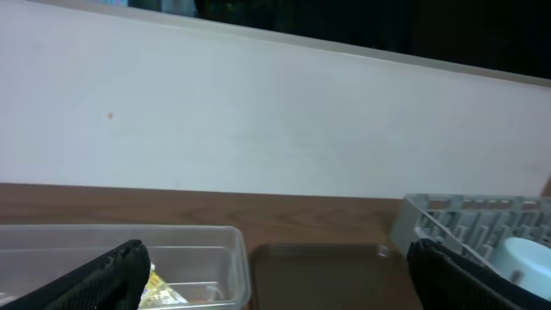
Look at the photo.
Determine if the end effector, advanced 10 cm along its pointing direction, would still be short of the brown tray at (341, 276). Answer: Yes
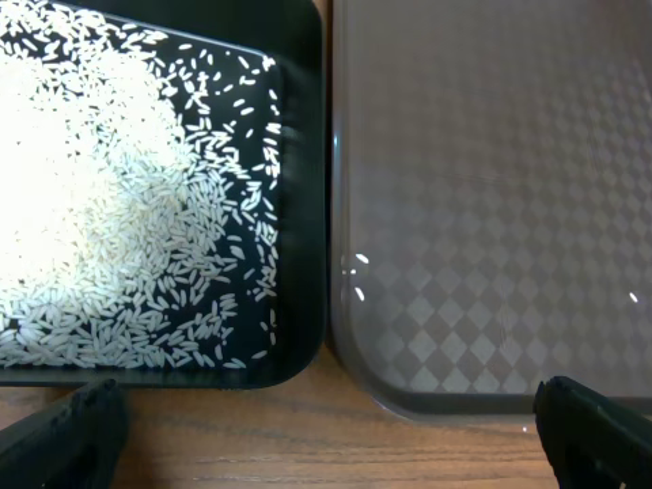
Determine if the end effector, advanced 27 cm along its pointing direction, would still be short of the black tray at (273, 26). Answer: No
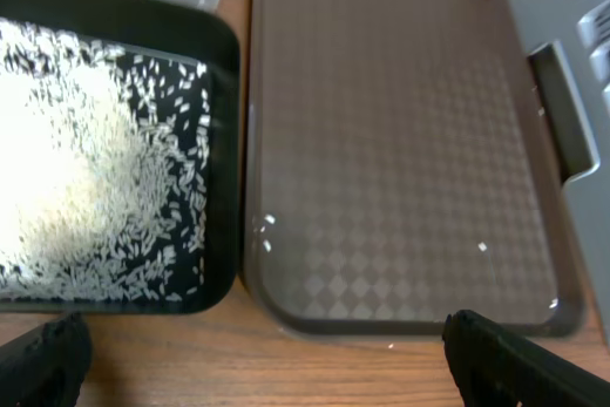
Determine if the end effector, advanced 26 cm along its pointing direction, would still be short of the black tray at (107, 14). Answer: No
